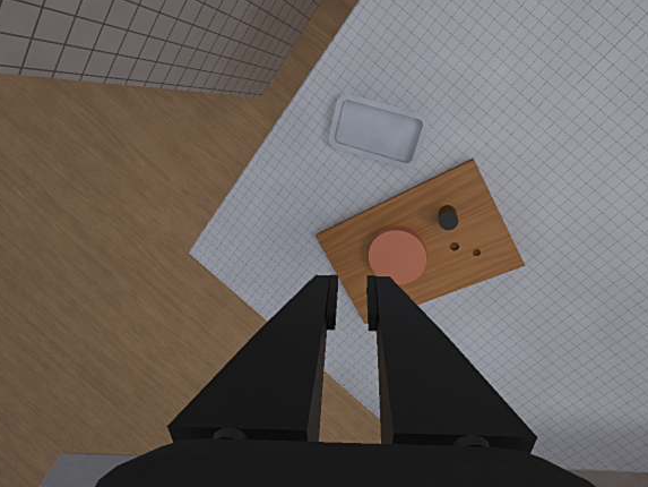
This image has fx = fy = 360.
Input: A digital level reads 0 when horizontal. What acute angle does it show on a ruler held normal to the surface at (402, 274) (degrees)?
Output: 90 deg
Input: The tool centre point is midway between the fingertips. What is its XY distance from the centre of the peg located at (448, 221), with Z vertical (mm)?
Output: 51 millimeters
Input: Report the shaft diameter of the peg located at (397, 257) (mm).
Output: 52 millimeters
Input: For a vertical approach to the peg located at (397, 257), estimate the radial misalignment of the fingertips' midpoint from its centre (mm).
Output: 74 millimeters
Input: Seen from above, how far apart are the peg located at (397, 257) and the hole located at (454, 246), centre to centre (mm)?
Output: 51 millimeters
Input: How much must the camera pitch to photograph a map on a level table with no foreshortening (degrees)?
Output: 26 deg
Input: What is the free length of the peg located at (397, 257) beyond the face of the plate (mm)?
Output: 14 millimeters
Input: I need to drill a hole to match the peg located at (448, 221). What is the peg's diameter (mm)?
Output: 16 millimeters
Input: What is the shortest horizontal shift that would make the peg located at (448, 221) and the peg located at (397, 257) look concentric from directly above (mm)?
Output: 58 millimeters
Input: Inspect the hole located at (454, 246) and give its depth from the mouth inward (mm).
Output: 7 millimeters
